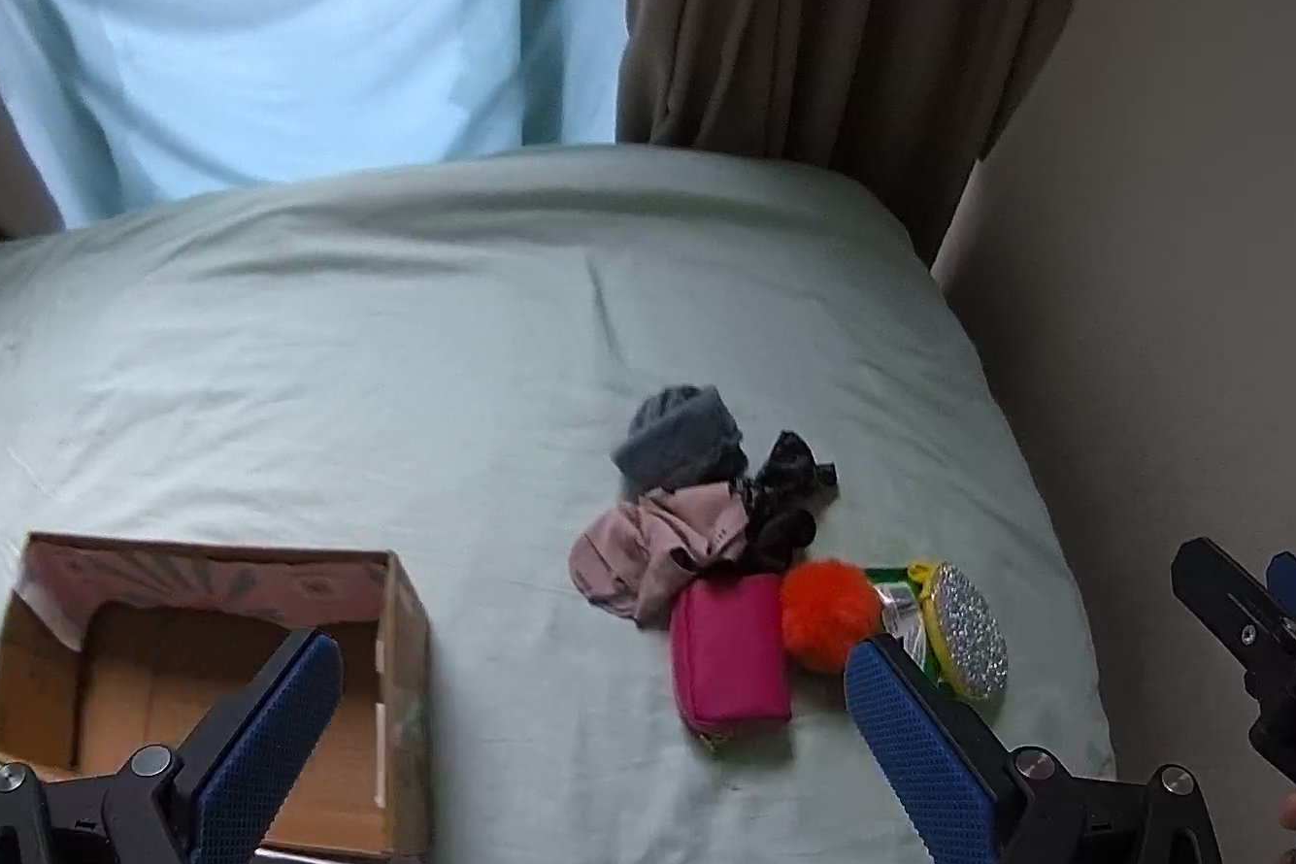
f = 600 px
**Determine the length of the pink garment at <646, 548>. (in centimetres) Roughly is fine. Reply in plain English.**
The actual length of the pink garment at <646, 548> is close to 11 centimeters.

**Please report the distance between the lens and the orange fluffy pompom. (in centimetres) Roughly is fine. Reply in plain English.**
The orange fluffy pompom has a depth from the camera of 31 centimeters.

**Using depth, how far is the magenta pebbled-leather pouch at <727, 635> from the brown cardboard box at <122, 640>, in centimetres? Roughly is fine. Reply in plain English.**
The real-world distance between the magenta pebbled-leather pouch at <727, 635> and the brown cardboard box at <122, 640> is approximately 42 centimeters.

**How much distance separates the camera from the brown cardboard box, in centimetres? Roughly is fine. Reply in plain English.**
The scene depth at the brown cardboard box is 32 centimeters.

**What depth would a depth sensor at the camera report for the magenta pebbled-leather pouch, in centimetres? Roughly is fine. Reply in plain English.**
The distance between the lens and the magenta pebbled-leather pouch is 32 centimeters.

